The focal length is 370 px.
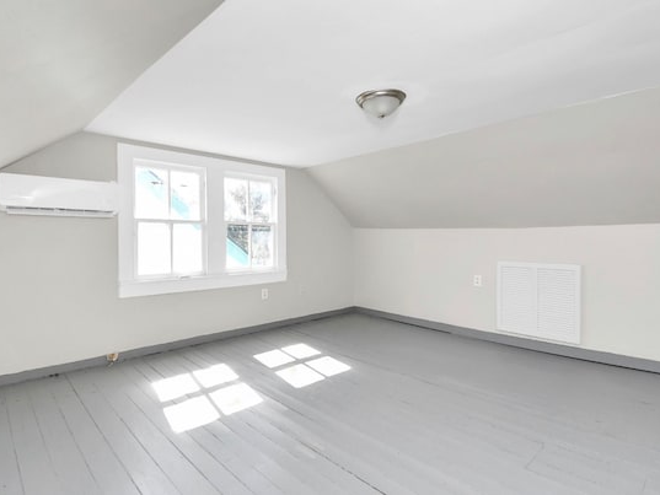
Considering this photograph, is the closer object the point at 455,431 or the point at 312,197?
the point at 455,431

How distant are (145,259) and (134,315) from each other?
55cm

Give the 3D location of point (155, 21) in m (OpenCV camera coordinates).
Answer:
(-0.60, -0.77, 1.26)

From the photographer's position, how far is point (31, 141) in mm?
2380

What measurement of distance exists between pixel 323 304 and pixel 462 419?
3.08m

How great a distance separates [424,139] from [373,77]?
1.48 m

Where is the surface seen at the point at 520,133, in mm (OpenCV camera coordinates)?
(1540, -927, 3058)

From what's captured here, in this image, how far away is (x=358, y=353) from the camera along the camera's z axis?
151 inches

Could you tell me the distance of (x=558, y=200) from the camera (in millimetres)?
3547

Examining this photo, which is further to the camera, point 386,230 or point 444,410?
point 386,230

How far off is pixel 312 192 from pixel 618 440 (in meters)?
4.04

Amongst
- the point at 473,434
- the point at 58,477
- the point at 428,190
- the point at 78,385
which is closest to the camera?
the point at 58,477

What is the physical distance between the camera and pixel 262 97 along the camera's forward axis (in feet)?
8.17

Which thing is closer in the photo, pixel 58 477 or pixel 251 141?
pixel 58 477

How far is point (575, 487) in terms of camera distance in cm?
184

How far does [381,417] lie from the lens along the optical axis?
99.0 inches

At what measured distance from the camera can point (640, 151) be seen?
2798 millimetres

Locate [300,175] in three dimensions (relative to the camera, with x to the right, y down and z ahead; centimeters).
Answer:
(-41, -99, 506)

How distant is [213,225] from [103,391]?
191 centimetres

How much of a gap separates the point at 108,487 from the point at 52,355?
1.85m

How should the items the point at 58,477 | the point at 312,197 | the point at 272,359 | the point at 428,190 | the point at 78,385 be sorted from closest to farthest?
the point at 58,477 < the point at 78,385 < the point at 272,359 < the point at 428,190 < the point at 312,197

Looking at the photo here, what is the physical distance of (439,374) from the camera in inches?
130

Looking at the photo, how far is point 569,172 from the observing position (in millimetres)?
3234
